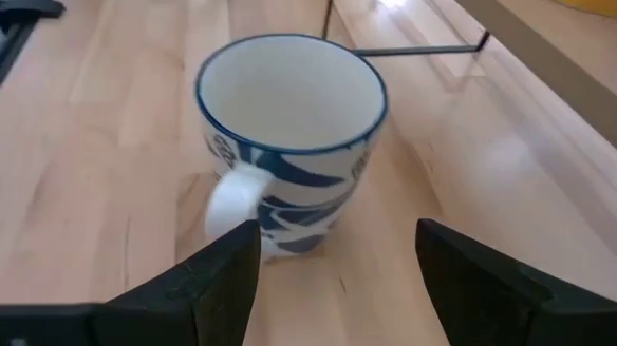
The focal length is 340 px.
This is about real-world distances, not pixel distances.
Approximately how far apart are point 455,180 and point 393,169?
0.051 meters

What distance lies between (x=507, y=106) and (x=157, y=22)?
0.383 metres

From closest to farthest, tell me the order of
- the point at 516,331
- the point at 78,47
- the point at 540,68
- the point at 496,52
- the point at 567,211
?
the point at 516,331, the point at 540,68, the point at 567,211, the point at 78,47, the point at 496,52

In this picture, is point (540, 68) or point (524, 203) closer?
point (540, 68)

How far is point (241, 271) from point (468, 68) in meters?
0.385

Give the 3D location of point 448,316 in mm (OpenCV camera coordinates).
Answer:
(36, 37, 88)

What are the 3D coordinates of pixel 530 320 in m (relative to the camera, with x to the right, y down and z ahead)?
(0.039, 0.026, 0.060)

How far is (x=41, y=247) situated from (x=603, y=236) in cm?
38.4

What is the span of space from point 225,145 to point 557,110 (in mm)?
362

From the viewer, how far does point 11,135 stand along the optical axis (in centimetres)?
25.9

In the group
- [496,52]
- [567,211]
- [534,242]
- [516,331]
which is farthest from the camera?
[496,52]

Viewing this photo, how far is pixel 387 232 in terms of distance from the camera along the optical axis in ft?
0.780

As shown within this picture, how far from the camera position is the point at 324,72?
180mm

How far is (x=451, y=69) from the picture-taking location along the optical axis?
38.0 centimetres

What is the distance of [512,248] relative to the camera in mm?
240

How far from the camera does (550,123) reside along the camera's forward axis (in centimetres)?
33.5

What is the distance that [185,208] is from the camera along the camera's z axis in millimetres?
234

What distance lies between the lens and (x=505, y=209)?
262 millimetres

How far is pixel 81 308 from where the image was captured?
1.41 inches

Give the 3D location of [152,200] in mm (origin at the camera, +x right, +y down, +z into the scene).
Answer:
(-106, 19, 235)

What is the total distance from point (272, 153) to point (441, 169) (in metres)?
0.194

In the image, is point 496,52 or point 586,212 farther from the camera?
point 496,52

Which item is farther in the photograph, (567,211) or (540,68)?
(567,211)
